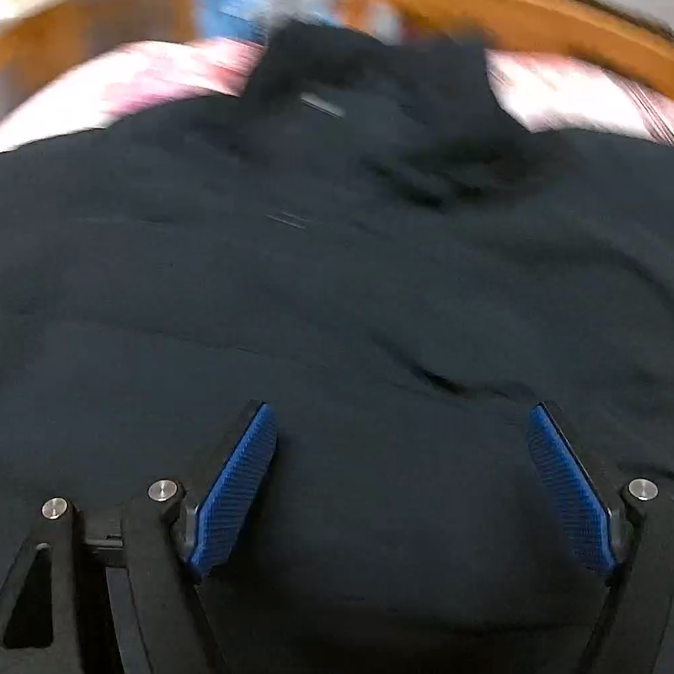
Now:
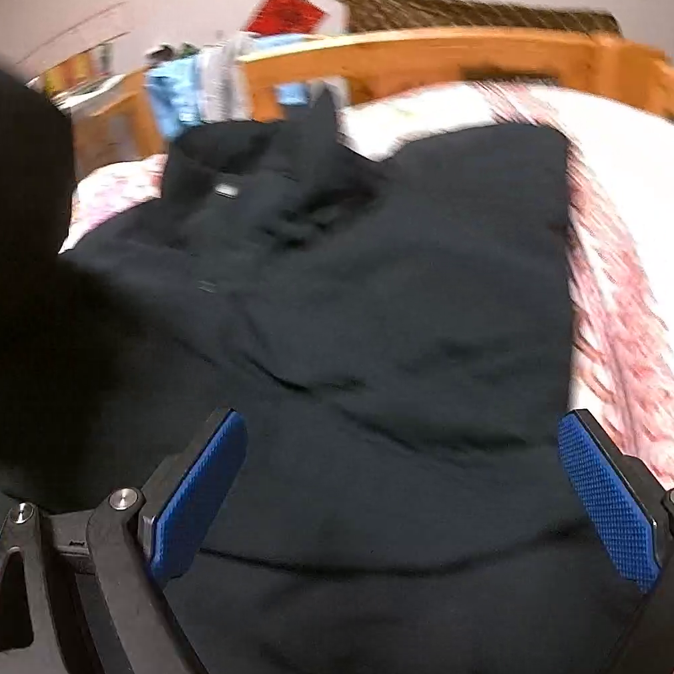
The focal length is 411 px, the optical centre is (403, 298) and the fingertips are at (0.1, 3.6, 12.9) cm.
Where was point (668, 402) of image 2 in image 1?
out of view
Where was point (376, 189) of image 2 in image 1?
[540, 166]
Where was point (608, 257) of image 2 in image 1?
out of view
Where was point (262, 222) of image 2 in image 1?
[378, 160]
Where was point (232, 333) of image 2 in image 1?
[353, 295]
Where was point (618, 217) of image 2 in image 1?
out of view
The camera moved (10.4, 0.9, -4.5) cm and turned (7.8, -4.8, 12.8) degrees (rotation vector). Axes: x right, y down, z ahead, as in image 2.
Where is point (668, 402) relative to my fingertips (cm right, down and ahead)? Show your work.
Match in image 1: out of view, so can't triangulate
Depth by eye ~ 15.4 cm
Right of the camera ~ 12.1 cm
Down from the camera ~ 4.7 cm
From the fingertips = (right, down, depth) - fingertips = (12.1, 4.7, 15.4) - (0.1, 3.6, 12.9) = (12.0, 1.1, 2.5) cm
Would the fingertips close on that exact spot? no
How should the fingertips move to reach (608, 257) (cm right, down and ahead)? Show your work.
Match in image 1: out of view, so can't triangulate
Depth by eye ~ 21.0 cm
Right of the camera ~ 11.5 cm
Down from the camera ~ -2.3 cm
From the fingertips = (right, down, depth) - fingertips = (11.5, -2.3, 21.0) - (0.1, 3.6, 12.9) = (11.4, -5.9, 8.1) cm
Would the fingertips close on that exact spot? no
